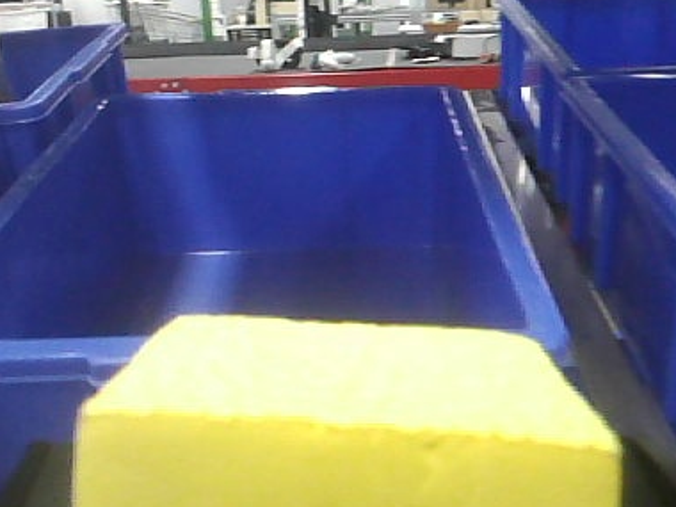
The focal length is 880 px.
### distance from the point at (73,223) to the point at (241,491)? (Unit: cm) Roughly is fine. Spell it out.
Sixty-six centimetres

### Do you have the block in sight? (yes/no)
Yes

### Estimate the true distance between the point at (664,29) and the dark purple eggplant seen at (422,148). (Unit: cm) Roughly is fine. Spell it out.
No dark purple eggplant visible

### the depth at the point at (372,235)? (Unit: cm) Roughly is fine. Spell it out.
Eighty-nine centimetres

